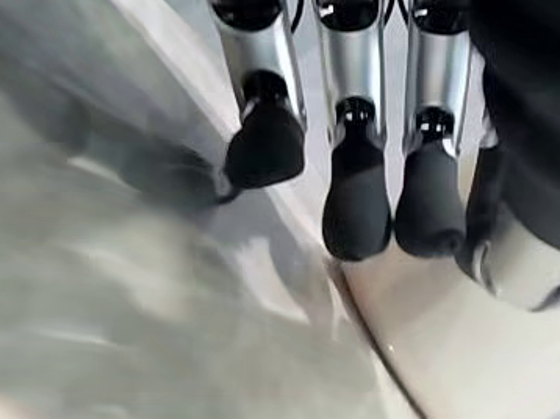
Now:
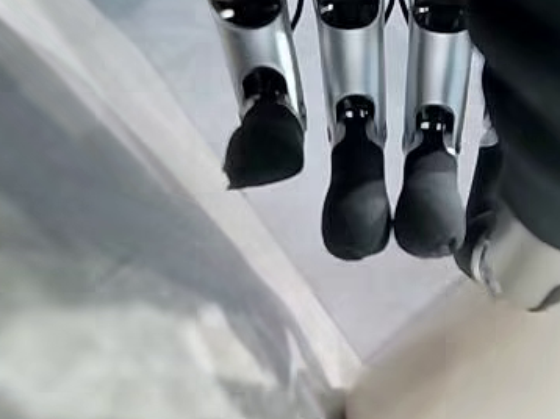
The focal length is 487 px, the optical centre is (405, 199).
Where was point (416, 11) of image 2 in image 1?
on the gripper
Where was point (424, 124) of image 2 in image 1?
on the gripper
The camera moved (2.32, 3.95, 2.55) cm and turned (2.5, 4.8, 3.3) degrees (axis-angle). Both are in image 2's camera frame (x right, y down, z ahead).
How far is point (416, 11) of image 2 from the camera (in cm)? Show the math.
In image 1: it moves with the camera, so can't triangulate
Depth ≈ 12.8 cm
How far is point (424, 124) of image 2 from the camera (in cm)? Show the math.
In image 1: it moves with the camera, so can't triangulate
Depth ≈ 14.5 cm
